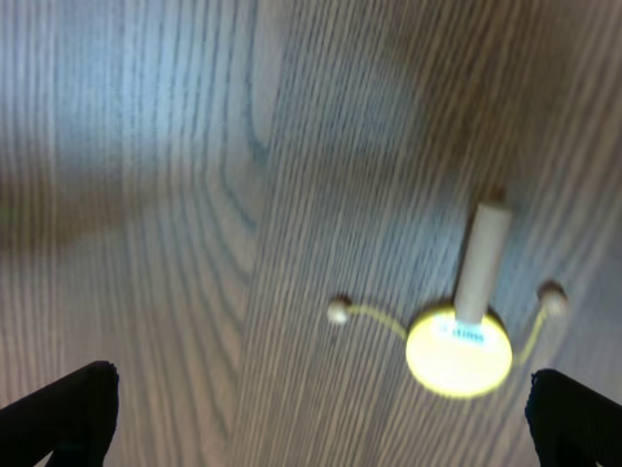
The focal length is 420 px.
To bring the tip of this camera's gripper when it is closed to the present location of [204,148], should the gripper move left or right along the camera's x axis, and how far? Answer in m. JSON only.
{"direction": "left", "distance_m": 0.056}

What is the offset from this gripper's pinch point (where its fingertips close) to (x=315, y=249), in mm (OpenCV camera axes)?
(0, -26, 120)

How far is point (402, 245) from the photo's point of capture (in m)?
0.204

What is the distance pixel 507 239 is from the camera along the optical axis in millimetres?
183

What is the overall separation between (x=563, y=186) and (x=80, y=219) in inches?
9.90

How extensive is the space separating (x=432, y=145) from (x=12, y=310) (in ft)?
0.920

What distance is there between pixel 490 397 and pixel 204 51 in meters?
0.225

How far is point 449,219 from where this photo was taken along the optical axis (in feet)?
0.641

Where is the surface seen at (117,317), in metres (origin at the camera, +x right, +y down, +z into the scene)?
(-0.118, 0.051, 0.259)

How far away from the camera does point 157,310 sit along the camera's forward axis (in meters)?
0.251

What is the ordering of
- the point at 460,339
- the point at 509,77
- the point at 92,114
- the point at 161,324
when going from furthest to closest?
the point at 161,324
the point at 92,114
the point at 460,339
the point at 509,77

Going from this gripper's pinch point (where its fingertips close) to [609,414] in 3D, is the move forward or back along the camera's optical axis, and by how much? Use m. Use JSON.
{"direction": "back", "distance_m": 0.026}

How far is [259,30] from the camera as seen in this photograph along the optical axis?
19.2 centimetres

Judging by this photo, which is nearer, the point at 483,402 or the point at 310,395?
the point at 483,402

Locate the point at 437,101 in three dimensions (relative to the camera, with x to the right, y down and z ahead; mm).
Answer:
(55, -58, 183)

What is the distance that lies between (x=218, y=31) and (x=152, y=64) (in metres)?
0.039

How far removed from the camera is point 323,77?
0.191m

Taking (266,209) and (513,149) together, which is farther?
(266,209)

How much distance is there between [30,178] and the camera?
0.807 feet

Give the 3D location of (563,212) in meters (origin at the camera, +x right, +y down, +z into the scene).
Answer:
(0.112, -0.009, 0.182)

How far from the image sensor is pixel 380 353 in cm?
22.3

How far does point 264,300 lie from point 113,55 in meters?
0.147

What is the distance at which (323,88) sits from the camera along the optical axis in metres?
0.193

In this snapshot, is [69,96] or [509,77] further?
[69,96]

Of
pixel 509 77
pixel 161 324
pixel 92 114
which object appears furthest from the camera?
pixel 161 324

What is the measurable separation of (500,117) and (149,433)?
28.3 centimetres

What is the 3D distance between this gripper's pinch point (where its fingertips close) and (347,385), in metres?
0.149
